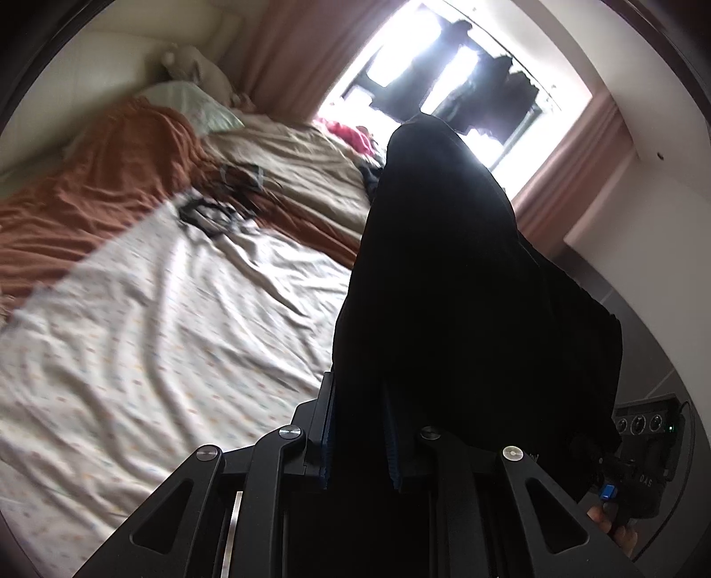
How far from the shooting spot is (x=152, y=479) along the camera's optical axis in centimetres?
18.8

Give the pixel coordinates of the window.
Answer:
(445, 80)

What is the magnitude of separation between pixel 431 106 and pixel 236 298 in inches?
93.13

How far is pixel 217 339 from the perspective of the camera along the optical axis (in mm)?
400

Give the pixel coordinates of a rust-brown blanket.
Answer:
(111,178)

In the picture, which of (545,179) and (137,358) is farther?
(545,179)

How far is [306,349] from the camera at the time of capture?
0.508 m

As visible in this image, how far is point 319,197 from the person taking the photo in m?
0.896

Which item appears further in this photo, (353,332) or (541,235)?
(541,235)

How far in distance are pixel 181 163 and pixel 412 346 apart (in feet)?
2.761

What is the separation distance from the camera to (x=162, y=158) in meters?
0.537

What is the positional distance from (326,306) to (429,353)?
52.3 cm

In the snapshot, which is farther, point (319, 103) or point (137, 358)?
point (319, 103)

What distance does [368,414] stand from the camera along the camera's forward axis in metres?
0.113

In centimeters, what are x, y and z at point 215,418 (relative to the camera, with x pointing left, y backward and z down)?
(18.3, -30.1, 14.2)

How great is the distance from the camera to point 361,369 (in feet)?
0.385

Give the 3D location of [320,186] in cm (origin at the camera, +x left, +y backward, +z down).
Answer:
(14.5, -101.9, -49.4)

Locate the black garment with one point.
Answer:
(467, 289)

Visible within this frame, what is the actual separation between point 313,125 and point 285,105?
0.203 m

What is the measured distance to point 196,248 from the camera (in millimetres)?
507

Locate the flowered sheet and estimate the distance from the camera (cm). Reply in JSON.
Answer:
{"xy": [156, 334], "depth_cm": 32.3}

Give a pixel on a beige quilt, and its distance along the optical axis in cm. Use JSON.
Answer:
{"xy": [289, 165], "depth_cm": 99.8}
